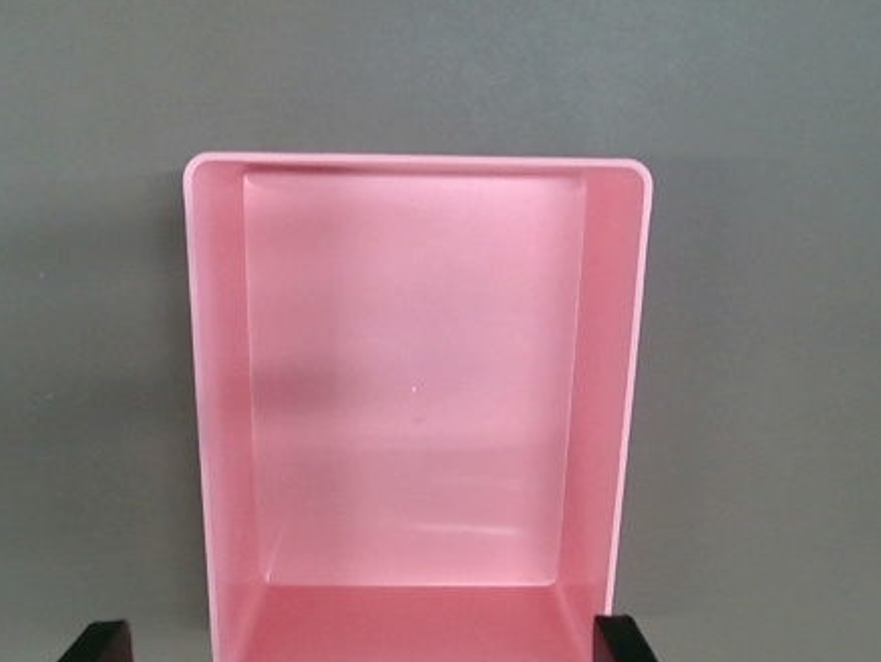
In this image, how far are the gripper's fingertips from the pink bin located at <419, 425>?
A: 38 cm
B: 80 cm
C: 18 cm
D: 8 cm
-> A
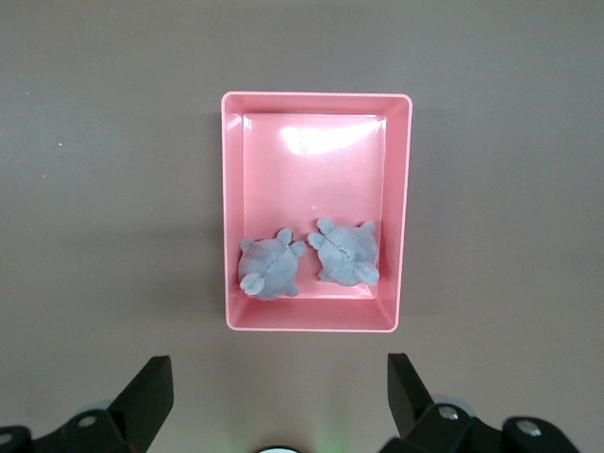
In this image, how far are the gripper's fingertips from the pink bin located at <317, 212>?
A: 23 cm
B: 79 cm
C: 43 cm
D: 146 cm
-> C
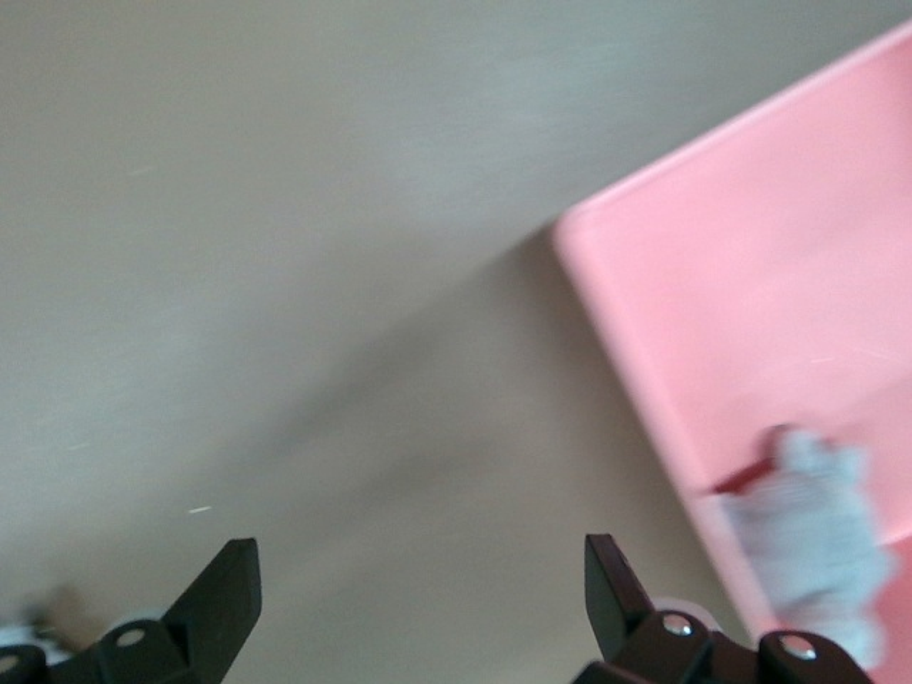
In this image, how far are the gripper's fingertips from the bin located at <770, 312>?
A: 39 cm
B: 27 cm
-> B
